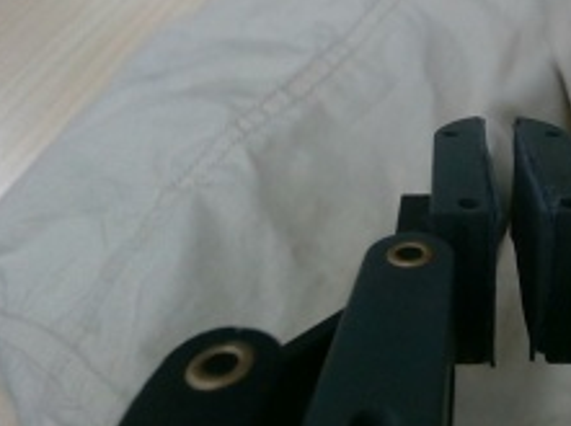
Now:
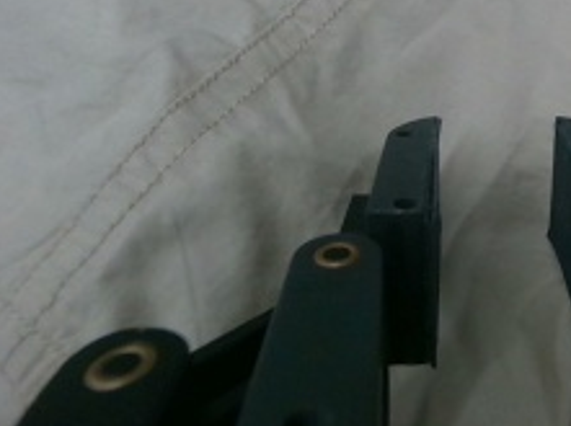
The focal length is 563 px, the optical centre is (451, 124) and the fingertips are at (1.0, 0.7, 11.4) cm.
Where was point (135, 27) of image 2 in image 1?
[162, 159]
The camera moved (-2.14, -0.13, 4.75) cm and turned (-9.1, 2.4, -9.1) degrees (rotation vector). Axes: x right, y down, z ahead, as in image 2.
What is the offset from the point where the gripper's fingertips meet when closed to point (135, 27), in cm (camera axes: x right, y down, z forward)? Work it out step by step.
Match in image 1: (162, 159)
Lens distortion: too large to triangulate
Depth ≈ 15.5 cm
Right of the camera = (x - centre x) · depth / focal length = (135 - 451) · 15.5 / 563 = -8.7 cm
Down from the camera = (y - centre y) · depth / focal length = (27 - 124) · 15.5 / 563 = -2.7 cm
Offset = (right, down, depth) - fingertips = (-8.7, -2.7, 15.5) - (1.0, 0.7, 11.4) = (-9.7, -3.4, 4.1) cm
If I closed now, would that point be between the fingertips? no
